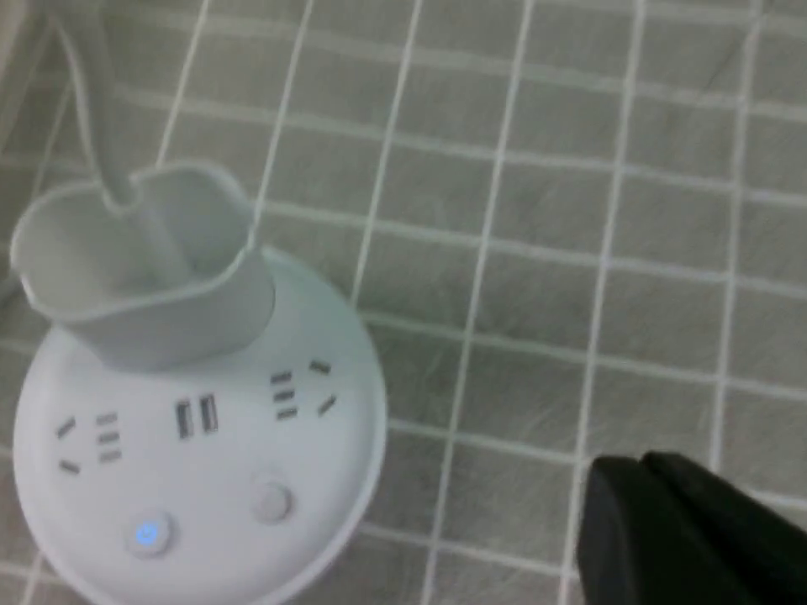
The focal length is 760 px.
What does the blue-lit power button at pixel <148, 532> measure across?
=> about 0.016 metres
